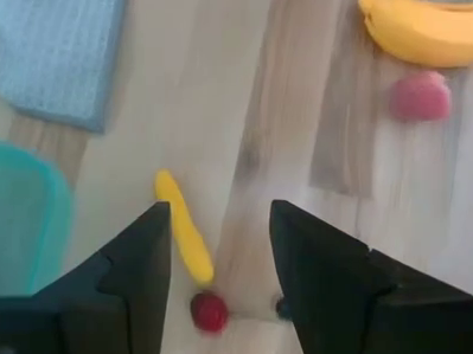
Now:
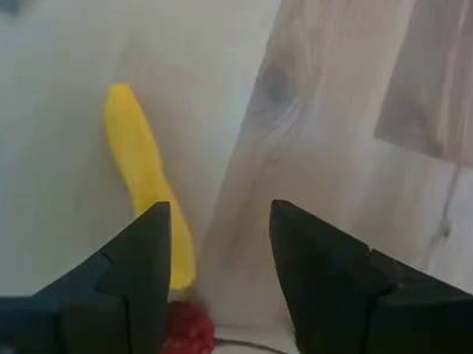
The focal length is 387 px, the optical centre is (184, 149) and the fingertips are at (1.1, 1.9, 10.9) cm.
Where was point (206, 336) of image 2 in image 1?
[224, 319]
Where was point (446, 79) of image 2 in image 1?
[344, 149]
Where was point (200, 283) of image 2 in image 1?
[217, 279]
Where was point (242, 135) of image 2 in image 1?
[232, 190]
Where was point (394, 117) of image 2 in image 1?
[318, 172]
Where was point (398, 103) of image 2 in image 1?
[319, 164]
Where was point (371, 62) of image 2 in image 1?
[300, 142]
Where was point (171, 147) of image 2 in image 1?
[192, 201]
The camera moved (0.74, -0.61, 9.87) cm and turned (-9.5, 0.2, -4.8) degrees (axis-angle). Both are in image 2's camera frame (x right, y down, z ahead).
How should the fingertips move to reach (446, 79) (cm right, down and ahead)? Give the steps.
In image 1: (344, 149)
Lens distortion: small
With the camera's turn undone = (344, 149) rotated by (9.5, -0.2, 4.8) degrees = (346, 98)
Parallax in x = 346 − 446 = -100 px
Pixels from centre = 346 − 184 = 162 px
Depth = (focal length × move right − pixels from centre × move ahead) / parallax = (387 × 0.74 − 162 × 9.87) / (-100) = (286.38 − 1598.94) / (-100) = -1312.56 / (-100) = 13.1 cm
Right of the camera = (x − centre x) × depth / focal length = (446 − 184) × 13.1 / 387 = 8.9 cm
Down from the camera = (y − centre y) × depth / focal length = (79 − 149) × 13.1 / 387 = -2.4 cm
Offset = (right, down, depth) − fingertips = (8.9, -2.4, 13.1) − (1.1, 1.9, 10.9) = (7.8, -4.3, 2.2) cm
Would closing now pinch that exact spot? no
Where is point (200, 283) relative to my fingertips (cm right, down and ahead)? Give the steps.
In image 1: (217, 279)
Lens distortion: small
With the camera's turn undone = (217, 279) rotated by (9.5, -0.2, 4.8) degrees = (206, 213)
Parallax in y = 213 − 283 = -70 px
Pixels from centre = 213 − 149 = 64 px
Depth = (focal length × move down − pixels from centre × move ahead) / parallax = (387 × (-0.61) − 64 × 9.87) / (-70) = (-236.07 − 631.68) / (-70) = -867.75 / (-70) = 12.4 cm
Right of the camera = (x − centre x) × depth / focal length = (200 − 184) × 12.4 / 387 = 0.5 cm
Down from the camera = (y − centre y) × depth / focal length = (283 − 149) × 12.4 / 387 = 4.3 cm
Offset = (right, down, depth) − fingertips = (0.5, 4.3, 12.4) − (1.1, 1.9, 10.9) = (-0.6, 2.4, 1.5) cm
Would closing now pinch that exact spot? no
